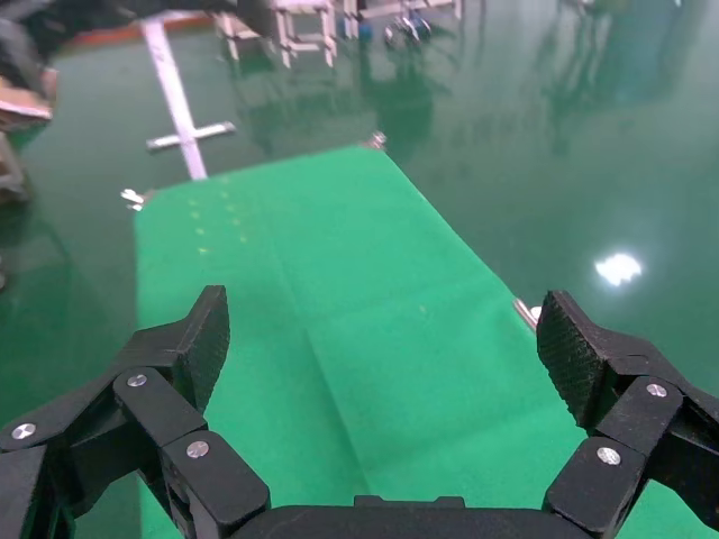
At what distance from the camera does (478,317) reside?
0.719m

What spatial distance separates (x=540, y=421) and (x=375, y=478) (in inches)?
8.21

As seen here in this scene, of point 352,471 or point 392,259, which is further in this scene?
point 392,259

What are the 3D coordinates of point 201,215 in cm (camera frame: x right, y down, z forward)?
(-33.2, -11.4, 102.8)

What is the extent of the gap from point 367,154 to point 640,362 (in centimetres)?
102.7

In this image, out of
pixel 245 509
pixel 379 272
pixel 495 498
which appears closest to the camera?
pixel 245 509

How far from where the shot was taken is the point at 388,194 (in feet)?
3.213

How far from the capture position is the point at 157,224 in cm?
103.0

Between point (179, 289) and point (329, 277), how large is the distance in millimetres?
273

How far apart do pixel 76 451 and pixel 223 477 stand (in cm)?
3.4

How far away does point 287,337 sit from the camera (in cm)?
74.7

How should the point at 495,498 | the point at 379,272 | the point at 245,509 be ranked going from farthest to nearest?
the point at 379,272, the point at 495,498, the point at 245,509

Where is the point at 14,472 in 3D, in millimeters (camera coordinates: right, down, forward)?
(-55, 33, 77)

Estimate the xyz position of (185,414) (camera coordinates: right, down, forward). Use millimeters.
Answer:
(-33, 27, 91)

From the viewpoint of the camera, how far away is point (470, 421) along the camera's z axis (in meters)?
0.599

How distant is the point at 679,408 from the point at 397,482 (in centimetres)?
51.3

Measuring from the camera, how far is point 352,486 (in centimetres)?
56.3

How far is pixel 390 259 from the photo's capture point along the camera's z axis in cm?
84.0

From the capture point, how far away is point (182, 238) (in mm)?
980

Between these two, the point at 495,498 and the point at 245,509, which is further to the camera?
the point at 495,498

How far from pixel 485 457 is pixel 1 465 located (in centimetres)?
55.8

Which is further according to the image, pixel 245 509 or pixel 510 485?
pixel 510 485

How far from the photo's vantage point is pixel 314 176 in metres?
1.066
